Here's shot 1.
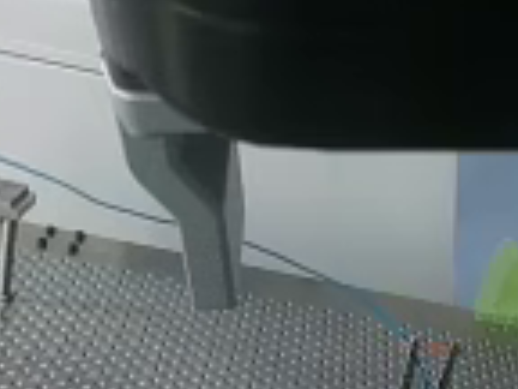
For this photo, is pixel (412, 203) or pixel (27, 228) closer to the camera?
pixel (27, 228)
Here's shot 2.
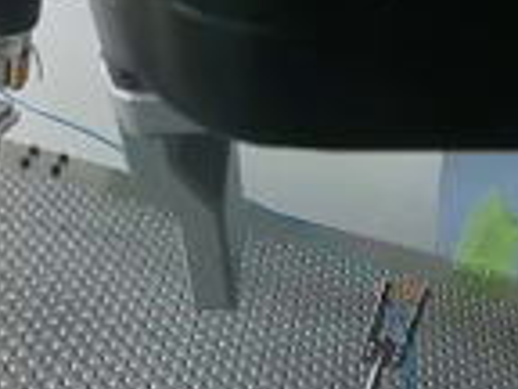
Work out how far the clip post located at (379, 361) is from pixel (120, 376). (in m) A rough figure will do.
0.21
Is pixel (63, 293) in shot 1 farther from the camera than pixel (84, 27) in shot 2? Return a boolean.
false
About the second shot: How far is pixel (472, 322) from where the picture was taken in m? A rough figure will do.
1.02
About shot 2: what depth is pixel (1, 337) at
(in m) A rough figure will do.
0.83
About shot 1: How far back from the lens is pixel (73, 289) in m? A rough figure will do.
1.02
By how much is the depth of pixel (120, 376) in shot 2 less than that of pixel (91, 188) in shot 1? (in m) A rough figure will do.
0.77
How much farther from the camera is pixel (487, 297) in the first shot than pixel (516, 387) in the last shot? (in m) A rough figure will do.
0.19
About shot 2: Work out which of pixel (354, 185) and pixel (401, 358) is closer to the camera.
pixel (401, 358)
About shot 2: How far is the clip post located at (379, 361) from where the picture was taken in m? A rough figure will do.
0.72
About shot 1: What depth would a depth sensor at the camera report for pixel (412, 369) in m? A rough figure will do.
0.70
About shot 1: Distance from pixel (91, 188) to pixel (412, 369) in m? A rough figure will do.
0.97
